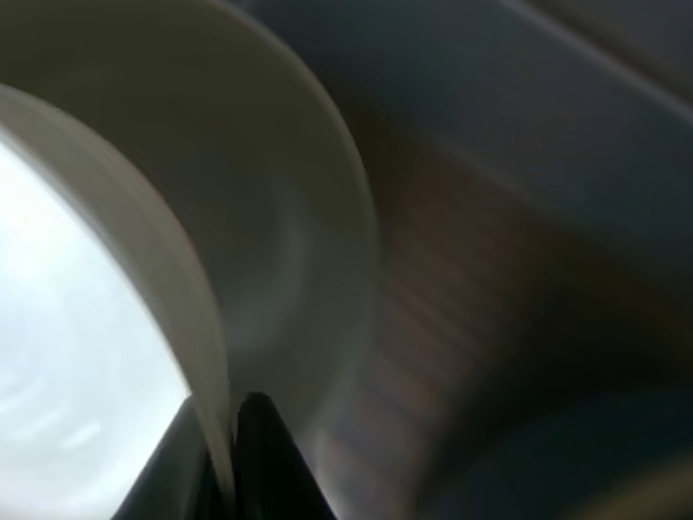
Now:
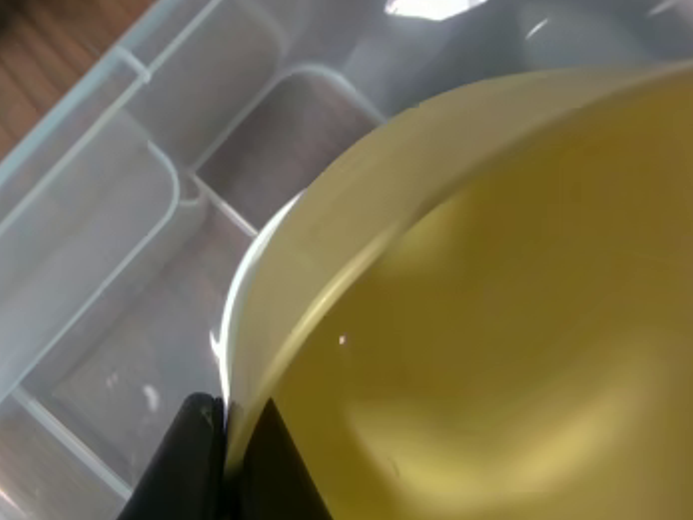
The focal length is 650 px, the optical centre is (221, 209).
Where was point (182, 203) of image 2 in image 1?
out of view
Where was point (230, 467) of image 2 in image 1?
on the gripper
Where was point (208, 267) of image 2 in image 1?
out of view
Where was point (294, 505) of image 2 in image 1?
on the gripper
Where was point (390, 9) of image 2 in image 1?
out of view
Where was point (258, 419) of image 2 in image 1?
on the gripper
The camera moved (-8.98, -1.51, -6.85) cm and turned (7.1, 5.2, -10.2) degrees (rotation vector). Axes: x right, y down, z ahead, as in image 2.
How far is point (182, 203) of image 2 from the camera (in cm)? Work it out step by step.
Same point in image 1: out of view, so can't triangulate
Depth by eye ≈ 25.5 cm
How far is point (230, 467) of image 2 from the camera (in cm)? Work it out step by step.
Same point in image 1: it moves with the camera, so can't triangulate
Depth by eye ≈ 7.4 cm
